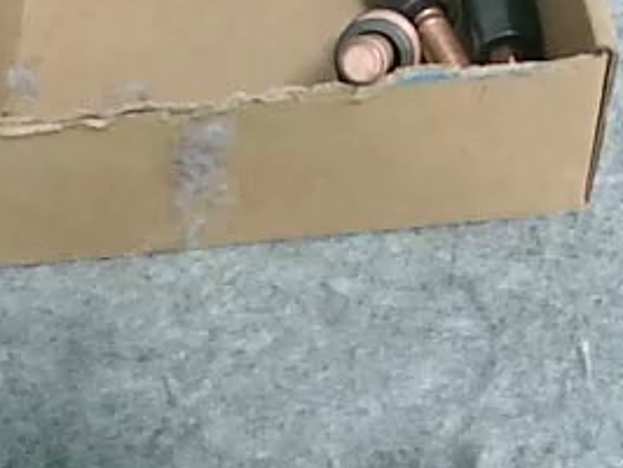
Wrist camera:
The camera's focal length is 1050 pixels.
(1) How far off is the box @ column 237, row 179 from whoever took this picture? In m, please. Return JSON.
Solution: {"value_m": 0.234}
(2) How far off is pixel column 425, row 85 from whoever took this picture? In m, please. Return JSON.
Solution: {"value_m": 0.214}
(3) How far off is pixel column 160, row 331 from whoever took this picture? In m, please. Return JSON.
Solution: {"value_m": 0.242}
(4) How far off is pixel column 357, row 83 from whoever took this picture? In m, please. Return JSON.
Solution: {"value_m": 0.214}
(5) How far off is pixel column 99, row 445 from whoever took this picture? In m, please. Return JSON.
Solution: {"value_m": 0.224}
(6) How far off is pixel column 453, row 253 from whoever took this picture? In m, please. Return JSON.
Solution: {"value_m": 0.247}
